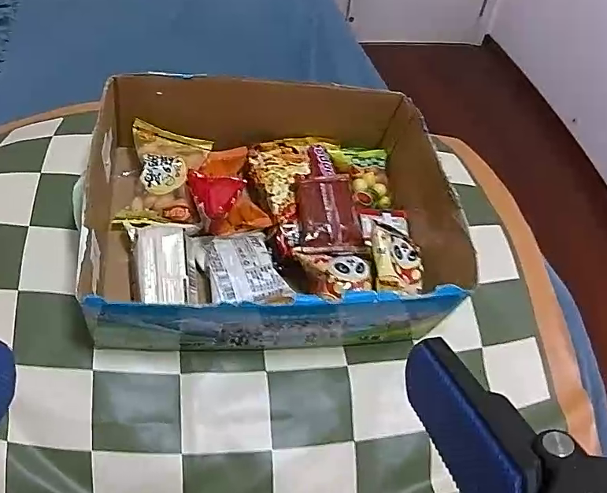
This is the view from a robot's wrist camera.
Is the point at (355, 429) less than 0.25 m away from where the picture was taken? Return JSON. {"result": false}
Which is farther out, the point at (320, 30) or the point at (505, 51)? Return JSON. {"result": "point at (505, 51)"}
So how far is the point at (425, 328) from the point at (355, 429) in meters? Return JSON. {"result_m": 0.1}
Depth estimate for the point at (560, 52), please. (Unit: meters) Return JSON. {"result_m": 1.8}
